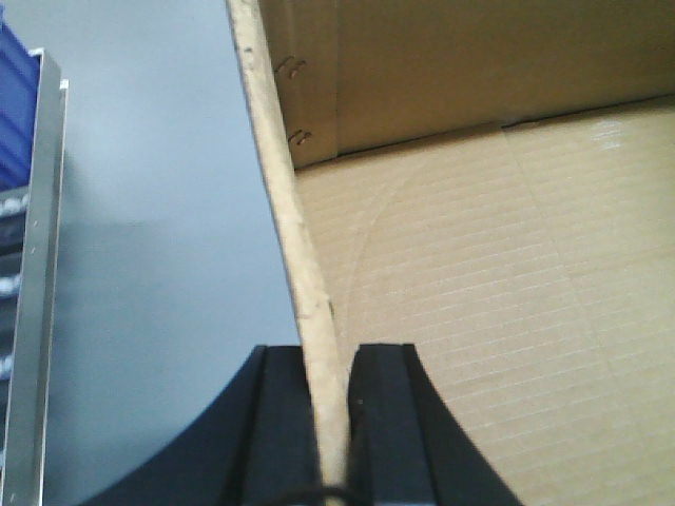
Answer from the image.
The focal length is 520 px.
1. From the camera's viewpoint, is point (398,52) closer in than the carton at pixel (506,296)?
yes
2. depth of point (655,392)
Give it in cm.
27.1 centimetres
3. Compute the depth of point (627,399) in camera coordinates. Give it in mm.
270 millimetres
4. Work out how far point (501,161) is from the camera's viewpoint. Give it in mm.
336 millimetres
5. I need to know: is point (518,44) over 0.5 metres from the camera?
no
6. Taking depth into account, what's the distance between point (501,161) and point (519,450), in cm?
17.2 centimetres
